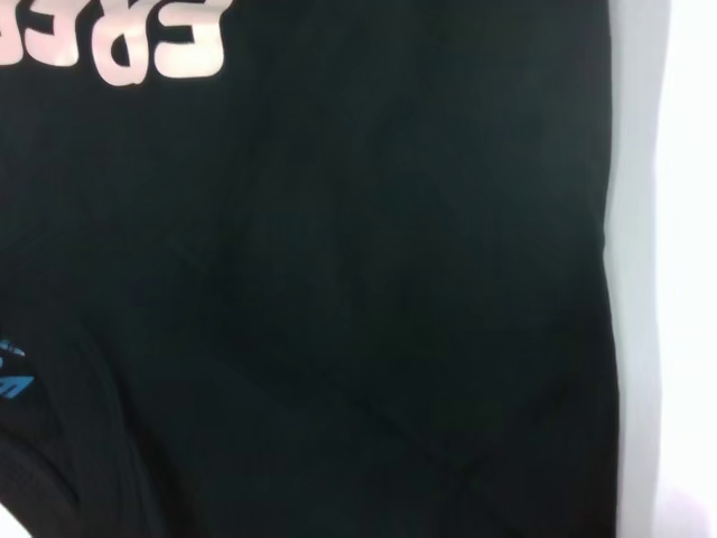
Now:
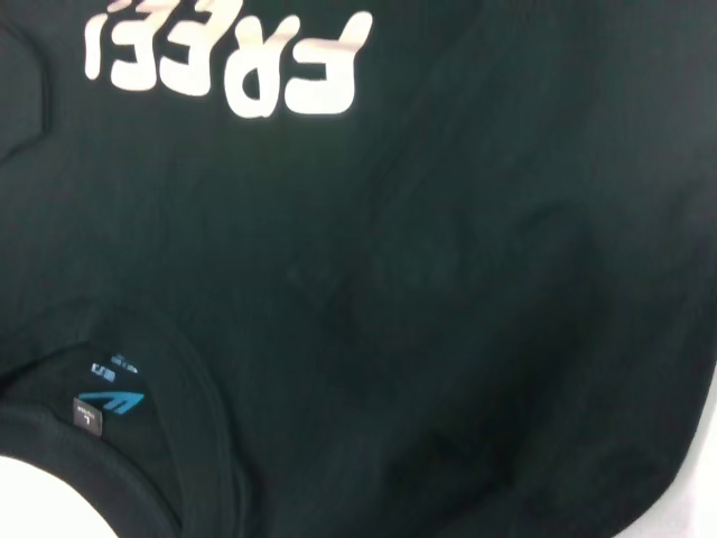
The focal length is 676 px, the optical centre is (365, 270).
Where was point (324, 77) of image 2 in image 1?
[192, 40]
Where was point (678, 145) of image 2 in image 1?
[524, 89]
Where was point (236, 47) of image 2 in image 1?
[102, 14]
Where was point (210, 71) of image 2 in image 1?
[76, 40]
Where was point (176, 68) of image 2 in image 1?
[42, 39]
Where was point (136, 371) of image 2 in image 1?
[23, 354]
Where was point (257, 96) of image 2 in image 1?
[127, 63]
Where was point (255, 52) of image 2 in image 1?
[121, 17]
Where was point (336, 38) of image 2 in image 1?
[201, 2]
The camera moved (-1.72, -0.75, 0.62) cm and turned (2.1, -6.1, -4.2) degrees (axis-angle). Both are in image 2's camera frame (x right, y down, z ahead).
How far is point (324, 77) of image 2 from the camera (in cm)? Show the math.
Same point in image 1: (192, 40)
Lens distortion: small
With the camera's turn undone = (192, 40) rotated by (-2.1, 6.1, 4.2) degrees = (284, 63)
Shift in x = 284 - 324 = -40 px
Pixels from centre = 284 - 365 = -81 px
Depth = (focal length * move right - pixels from centre * move ahead) / shift = (676 * (-1.72) - (-81) * 0.62) / (-40) = (-1162.72 - (-50.22)) / (-40) = -1112.5 / (-40) = 27.8 cm
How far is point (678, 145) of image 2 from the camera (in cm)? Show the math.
Same point in image 1: (524, 89)
Lens distortion: small
With the camera's turn undone = (524, 89) rotated by (-2.1, 6.1, 4.2) degrees = (613, 125)
Shift in x = 613 - 678 = -65 px
Pixels from centre = 613 - 365 = 248 px
Depth = (focal length * move right - pixels from centre * move ahead) / shift = (676 * (-1.72) - 248 * 0.62) / (-65) = (-1162.72 - 153.76) / (-65) = -1316.48 / (-65) = 20.3 cm
